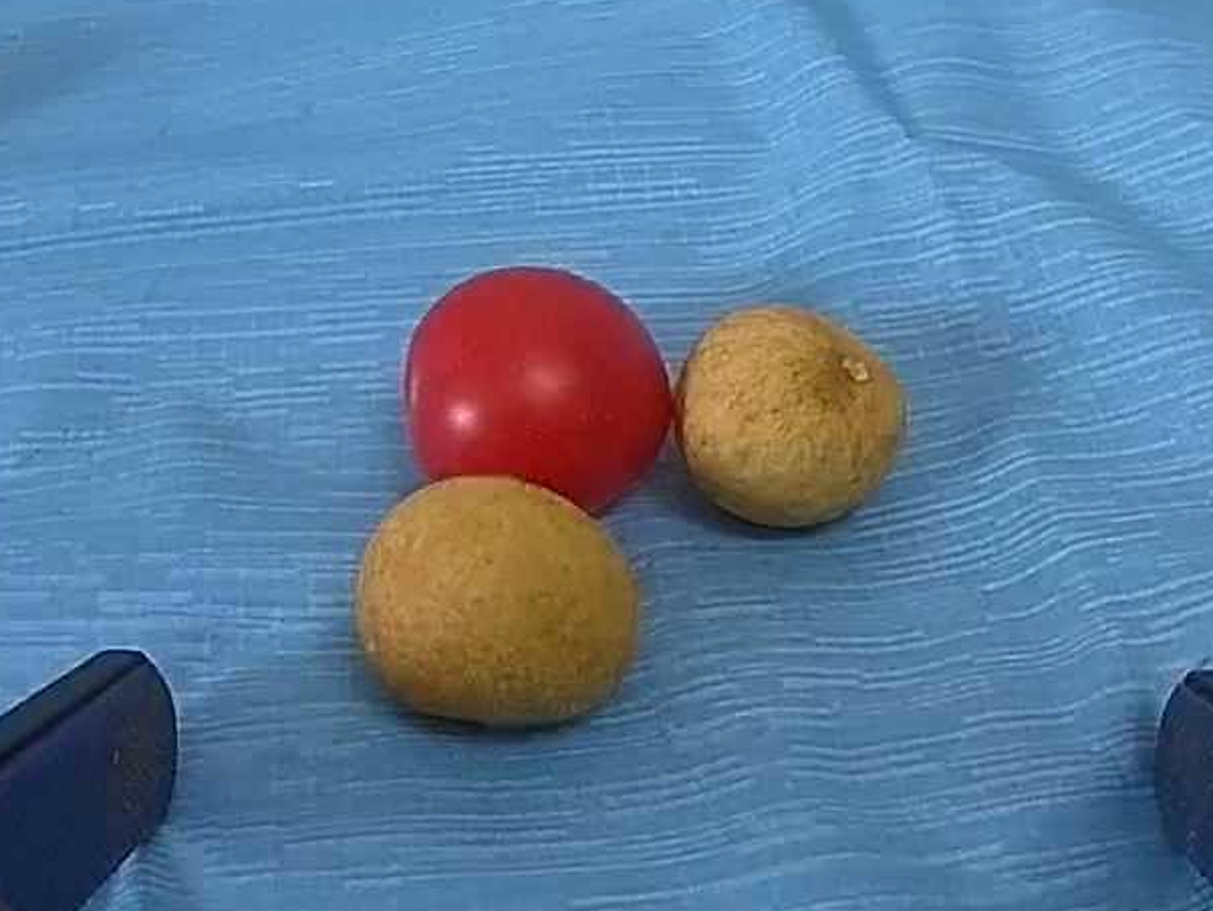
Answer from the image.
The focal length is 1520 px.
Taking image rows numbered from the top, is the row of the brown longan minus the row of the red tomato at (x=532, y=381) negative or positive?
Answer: Positive.
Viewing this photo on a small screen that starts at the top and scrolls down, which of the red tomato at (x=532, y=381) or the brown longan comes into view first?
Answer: The red tomato.
